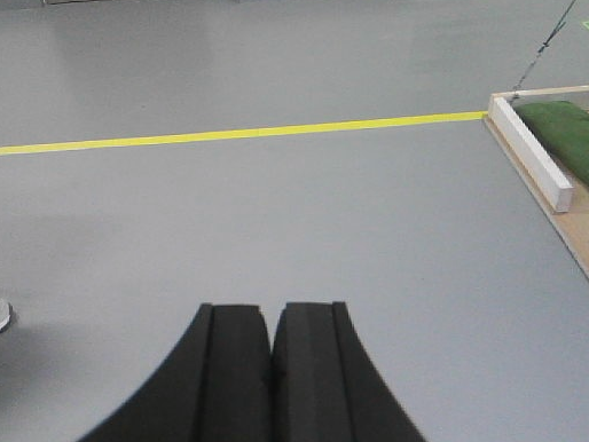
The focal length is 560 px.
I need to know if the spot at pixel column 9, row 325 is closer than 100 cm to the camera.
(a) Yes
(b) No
(b) No
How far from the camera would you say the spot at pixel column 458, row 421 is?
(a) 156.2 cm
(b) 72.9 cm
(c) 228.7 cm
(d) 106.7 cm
(d) 106.7 cm
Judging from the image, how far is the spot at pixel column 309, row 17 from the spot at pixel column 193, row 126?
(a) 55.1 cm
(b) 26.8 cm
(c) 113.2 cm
(c) 113.2 cm
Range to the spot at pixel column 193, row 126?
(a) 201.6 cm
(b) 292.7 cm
(a) 201.6 cm
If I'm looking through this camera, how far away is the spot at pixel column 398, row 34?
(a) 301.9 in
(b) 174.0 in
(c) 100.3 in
(c) 100.3 in
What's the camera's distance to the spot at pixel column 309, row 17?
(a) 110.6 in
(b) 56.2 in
(a) 110.6 in
